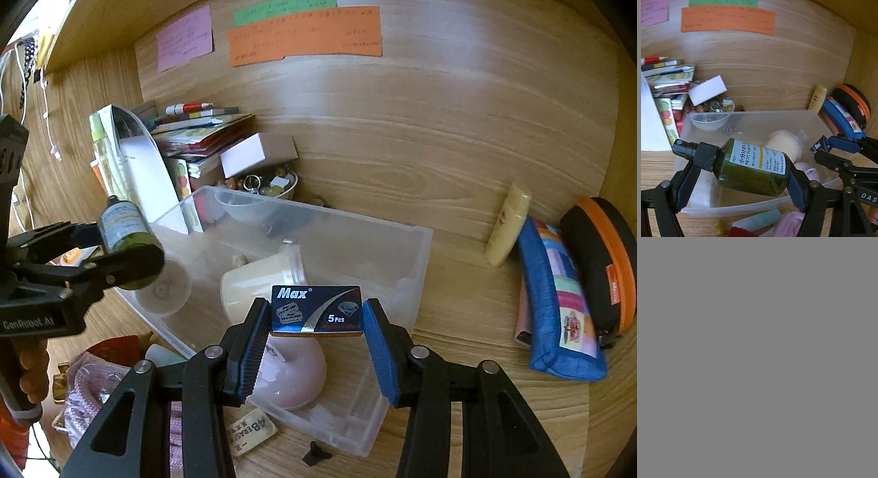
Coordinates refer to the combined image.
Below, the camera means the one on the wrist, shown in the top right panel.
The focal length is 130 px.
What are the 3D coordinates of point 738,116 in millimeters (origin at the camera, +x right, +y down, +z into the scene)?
(-37, -4, 228)

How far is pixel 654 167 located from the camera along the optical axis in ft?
0.556

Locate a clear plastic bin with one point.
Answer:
[813,119]

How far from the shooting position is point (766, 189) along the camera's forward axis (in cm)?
8.8

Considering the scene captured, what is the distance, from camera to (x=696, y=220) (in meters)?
0.126

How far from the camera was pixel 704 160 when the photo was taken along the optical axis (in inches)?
3.29

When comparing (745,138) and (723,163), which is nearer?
(723,163)

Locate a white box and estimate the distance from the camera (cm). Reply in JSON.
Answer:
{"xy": [707, 89], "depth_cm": 22.3}

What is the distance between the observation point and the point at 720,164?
83mm

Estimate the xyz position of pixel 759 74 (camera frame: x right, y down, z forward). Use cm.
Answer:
(0.2, -11.1, 31.4)

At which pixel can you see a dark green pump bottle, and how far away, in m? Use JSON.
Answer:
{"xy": [753, 167], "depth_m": 0.085}

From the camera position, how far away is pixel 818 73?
36.4 centimetres

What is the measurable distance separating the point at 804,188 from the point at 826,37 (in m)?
0.402

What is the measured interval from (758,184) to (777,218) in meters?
0.116

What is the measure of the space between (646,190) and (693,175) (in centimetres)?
4.0

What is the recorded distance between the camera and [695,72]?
257mm

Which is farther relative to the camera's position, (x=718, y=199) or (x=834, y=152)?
(x=834, y=152)

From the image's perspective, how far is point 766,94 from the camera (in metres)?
0.356

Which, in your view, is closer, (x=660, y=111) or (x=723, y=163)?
(x=723, y=163)

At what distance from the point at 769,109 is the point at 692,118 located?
236 mm
